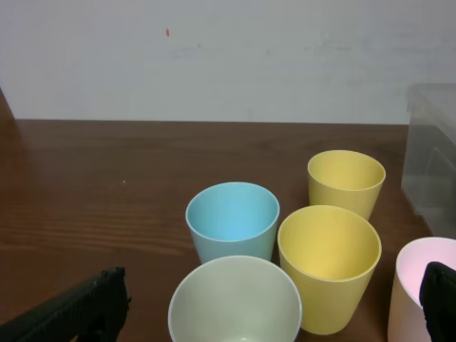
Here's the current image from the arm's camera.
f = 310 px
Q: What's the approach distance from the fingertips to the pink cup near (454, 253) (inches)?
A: 4.1 in
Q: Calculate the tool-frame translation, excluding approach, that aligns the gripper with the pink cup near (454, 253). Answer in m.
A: 0.137 m to the right, then 0.080 m down
